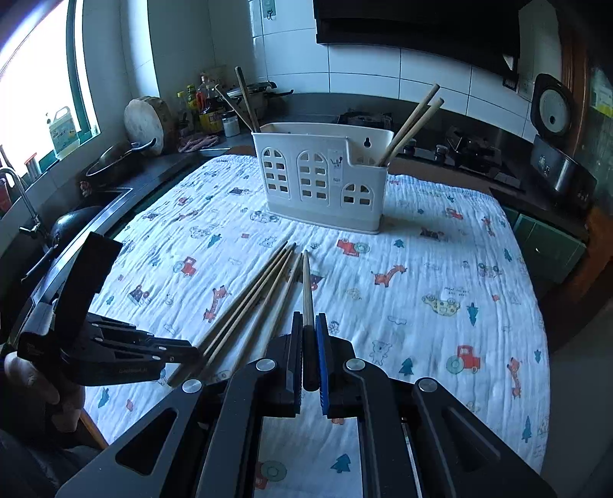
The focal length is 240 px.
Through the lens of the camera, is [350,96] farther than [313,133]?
Yes

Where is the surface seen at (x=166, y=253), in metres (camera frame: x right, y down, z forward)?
(-0.228, -0.013, 0.341)

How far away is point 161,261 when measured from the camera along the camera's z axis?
0.33 metres

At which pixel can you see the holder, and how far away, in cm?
(322,180), 30.4 cm

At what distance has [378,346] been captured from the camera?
0.22 m

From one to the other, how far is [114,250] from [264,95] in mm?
1097

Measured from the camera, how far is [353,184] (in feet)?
0.96

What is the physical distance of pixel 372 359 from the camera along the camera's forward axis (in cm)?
20.9

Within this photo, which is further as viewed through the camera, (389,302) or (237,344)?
(389,302)

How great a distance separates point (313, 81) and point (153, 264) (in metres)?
1.08

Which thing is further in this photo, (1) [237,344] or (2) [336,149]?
(2) [336,149]

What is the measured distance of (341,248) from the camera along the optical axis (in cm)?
32.2

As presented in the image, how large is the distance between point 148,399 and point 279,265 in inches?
9.08

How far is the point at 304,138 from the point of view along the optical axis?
26.7cm

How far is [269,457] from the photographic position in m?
0.15

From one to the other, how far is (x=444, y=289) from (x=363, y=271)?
109mm

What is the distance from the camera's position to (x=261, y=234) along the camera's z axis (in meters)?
0.35

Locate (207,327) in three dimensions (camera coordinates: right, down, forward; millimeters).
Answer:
(-112, 76, 247)
